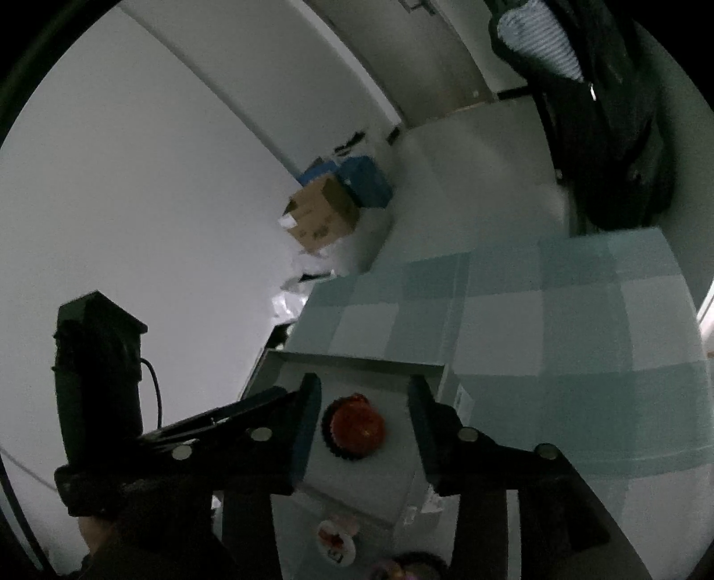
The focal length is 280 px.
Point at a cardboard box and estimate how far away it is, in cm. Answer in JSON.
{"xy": [321, 214], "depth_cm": 103.5}
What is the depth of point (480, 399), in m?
0.176
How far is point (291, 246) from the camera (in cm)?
120.1
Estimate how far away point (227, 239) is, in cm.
96.7
